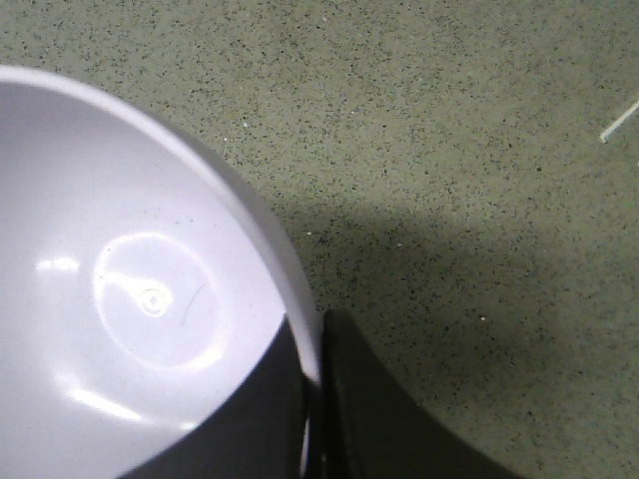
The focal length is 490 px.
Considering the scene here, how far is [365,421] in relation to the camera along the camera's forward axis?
7.2cm

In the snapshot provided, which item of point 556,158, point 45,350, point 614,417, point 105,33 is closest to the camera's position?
point 45,350

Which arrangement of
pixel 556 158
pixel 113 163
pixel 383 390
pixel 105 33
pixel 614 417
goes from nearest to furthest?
pixel 383 390 < pixel 113 163 < pixel 614 417 < pixel 556 158 < pixel 105 33

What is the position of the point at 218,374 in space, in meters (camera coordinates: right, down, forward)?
(-0.031, 0.047, 0.156)

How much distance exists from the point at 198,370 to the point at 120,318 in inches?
1.23

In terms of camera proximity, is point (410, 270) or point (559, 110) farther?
point (559, 110)

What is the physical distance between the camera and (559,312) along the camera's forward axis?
34.3 centimetres

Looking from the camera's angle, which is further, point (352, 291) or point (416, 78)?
point (416, 78)

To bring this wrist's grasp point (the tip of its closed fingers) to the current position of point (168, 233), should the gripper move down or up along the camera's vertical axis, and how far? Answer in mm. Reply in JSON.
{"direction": "up", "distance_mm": 28}

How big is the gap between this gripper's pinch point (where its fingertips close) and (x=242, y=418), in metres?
0.049

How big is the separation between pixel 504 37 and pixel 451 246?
0.594 ft

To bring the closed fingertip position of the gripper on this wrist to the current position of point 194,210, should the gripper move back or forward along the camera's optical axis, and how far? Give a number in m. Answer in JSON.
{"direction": "forward", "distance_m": 0.023}

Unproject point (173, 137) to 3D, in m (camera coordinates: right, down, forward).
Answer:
(-0.028, -0.017, 0.096)

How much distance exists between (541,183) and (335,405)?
1.088ft

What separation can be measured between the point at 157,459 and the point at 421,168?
0.333 meters

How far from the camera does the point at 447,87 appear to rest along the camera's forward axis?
1.275 ft

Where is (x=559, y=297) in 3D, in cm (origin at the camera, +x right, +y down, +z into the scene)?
(16.9, 5.1, 34.6)

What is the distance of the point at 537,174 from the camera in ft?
1.211

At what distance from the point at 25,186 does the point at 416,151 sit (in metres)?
0.283

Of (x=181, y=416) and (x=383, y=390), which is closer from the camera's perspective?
(x=383, y=390)

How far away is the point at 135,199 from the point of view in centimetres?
14.9

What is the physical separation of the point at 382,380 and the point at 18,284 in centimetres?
12.9

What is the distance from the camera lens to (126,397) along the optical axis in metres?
0.163

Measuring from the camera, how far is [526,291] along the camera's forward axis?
0.347m

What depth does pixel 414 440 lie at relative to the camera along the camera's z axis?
0.221ft

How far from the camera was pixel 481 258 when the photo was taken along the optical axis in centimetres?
35.4

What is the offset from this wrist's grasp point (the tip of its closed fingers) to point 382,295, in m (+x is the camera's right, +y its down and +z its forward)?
(0.047, 0.020, 0.227)
